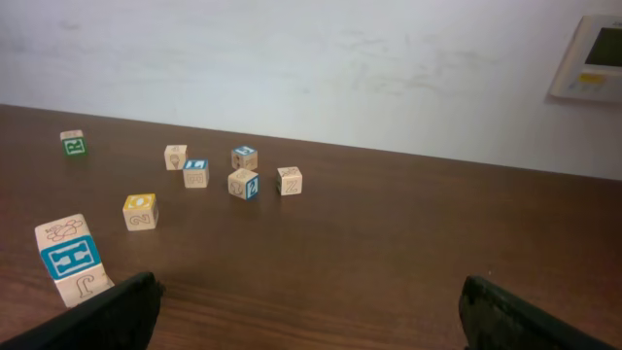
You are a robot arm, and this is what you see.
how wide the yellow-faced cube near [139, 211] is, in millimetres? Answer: I'd estimate 34 millimetres.
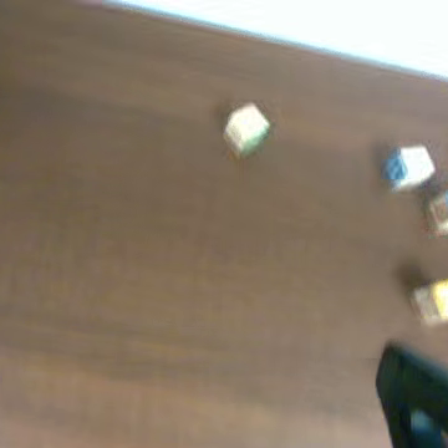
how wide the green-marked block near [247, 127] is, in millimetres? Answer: I'd estimate 48 millimetres.
